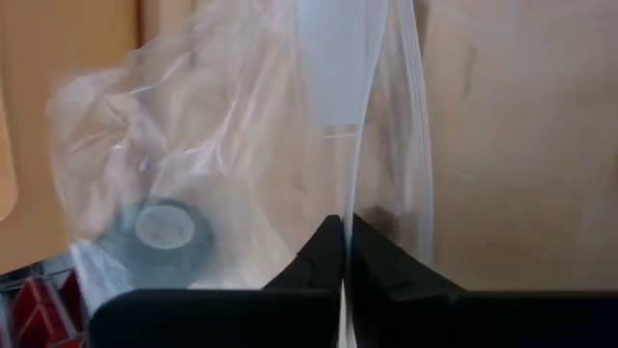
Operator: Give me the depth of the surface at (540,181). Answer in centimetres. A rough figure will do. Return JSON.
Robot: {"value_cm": 7}
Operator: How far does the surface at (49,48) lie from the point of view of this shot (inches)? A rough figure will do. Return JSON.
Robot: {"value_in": 7}
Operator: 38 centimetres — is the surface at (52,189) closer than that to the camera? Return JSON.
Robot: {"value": true}
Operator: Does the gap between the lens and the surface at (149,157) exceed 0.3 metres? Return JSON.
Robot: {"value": false}
